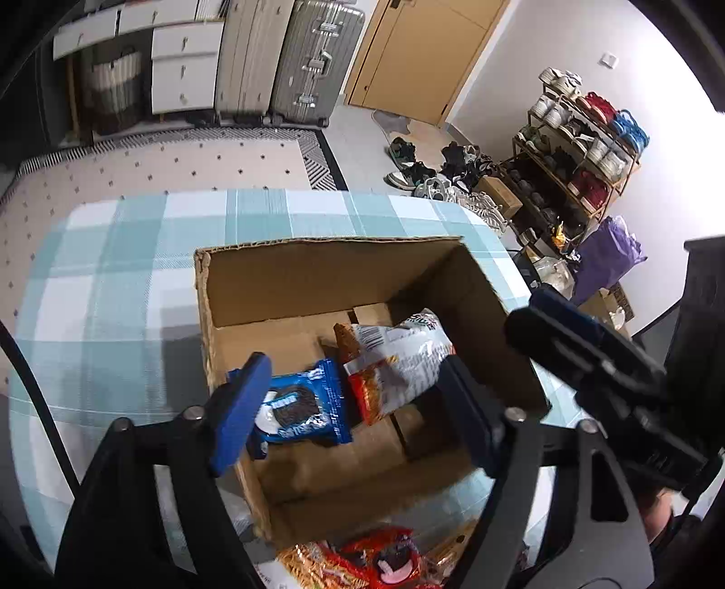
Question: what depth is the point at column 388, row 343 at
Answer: 196 mm or so.

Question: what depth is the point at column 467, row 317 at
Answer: 220 mm or so.

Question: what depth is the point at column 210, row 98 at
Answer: 1042 mm or so.

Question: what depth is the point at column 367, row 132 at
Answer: 1554 mm or so.

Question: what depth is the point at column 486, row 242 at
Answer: 416 mm or so.

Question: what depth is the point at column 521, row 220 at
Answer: 1397 mm or so.

